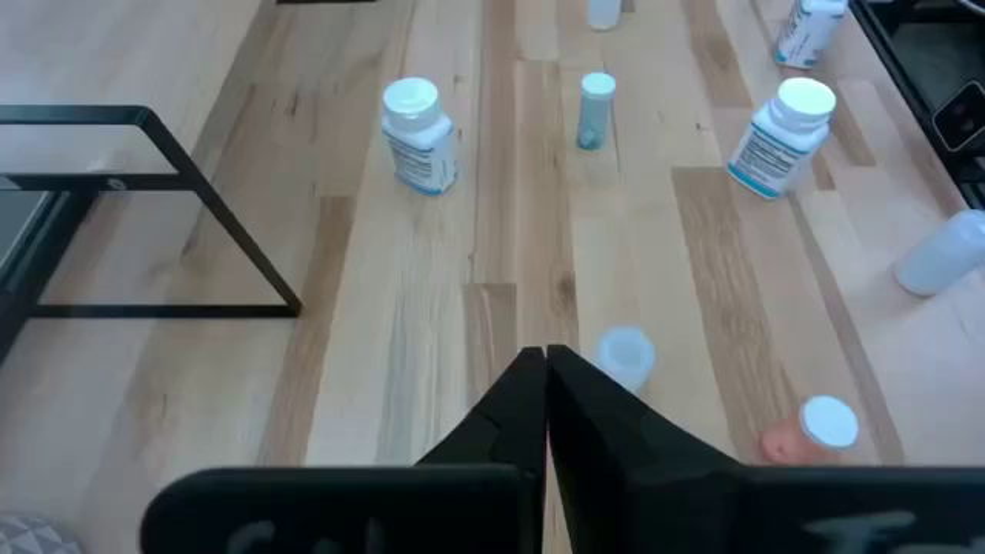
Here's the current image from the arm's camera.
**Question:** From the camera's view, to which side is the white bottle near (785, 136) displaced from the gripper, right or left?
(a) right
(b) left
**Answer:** (a) right

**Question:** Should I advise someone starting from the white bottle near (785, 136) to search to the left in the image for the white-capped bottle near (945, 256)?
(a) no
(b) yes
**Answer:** (a) no

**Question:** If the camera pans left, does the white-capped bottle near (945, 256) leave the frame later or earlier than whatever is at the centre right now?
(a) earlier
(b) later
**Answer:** (a) earlier

